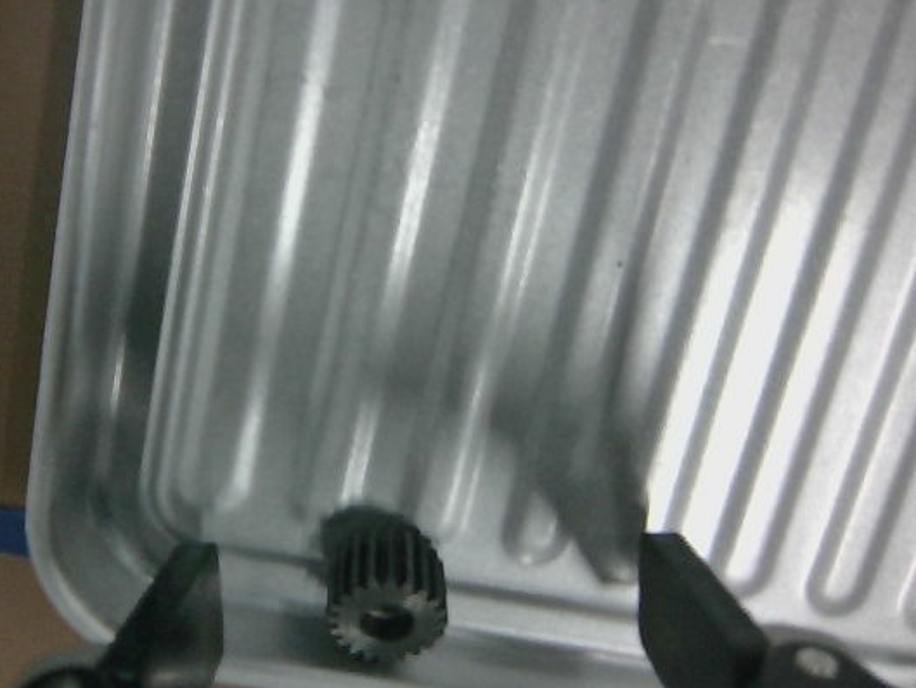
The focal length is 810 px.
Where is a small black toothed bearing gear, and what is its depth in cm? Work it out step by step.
Position in the image: (387, 584)
Edge pixels: (327, 587), (443, 580)
Size in pixels = sqrt((443 - 327)^2 + (587 - 580)^2) = 116 px
True size ≈ 2.1 cm
Depth = focal length * true size / size in pixels = 810 * 2.1 / 116 = 14.7 cm
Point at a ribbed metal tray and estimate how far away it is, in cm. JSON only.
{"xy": [490, 188], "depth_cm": 13.7}
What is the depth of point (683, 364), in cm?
14.5
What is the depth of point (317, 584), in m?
0.153
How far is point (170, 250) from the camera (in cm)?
13.8
